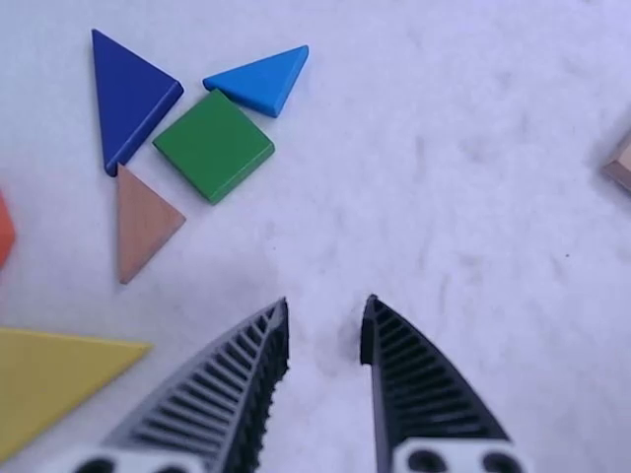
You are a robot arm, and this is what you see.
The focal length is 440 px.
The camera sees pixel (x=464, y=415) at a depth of 0.085 m.
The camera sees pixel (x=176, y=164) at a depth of 0.183 m.
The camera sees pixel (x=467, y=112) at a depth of 0.193 m.
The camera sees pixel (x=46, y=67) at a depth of 0.201 m.
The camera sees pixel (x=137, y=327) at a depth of 0.176 m.
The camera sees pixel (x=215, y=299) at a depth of 0.178 m.
